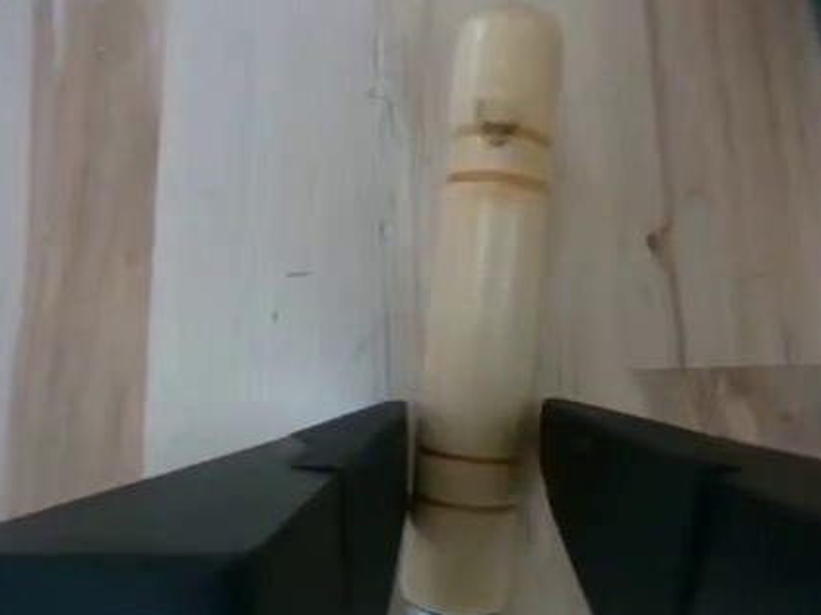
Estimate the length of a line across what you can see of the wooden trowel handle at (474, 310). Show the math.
True span ~ 1.8 cm
Endpoints: (429, 305), (537, 317)
Span in pixels = sqrt((537 - 429)**2 + (317 - 305)**2) = 109 px
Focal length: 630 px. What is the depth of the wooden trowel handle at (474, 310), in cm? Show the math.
Depth = focal length * true span / span in pixels = 630 * 1.8 / 109 = 10.4 cm
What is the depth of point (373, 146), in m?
0.124
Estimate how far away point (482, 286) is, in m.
0.102
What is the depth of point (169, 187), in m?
0.126
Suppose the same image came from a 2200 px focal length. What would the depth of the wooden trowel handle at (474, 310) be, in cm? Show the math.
Depth = focal length * true span / span in pixels = 2200 * 1.8 / 109 = 36.3 cm
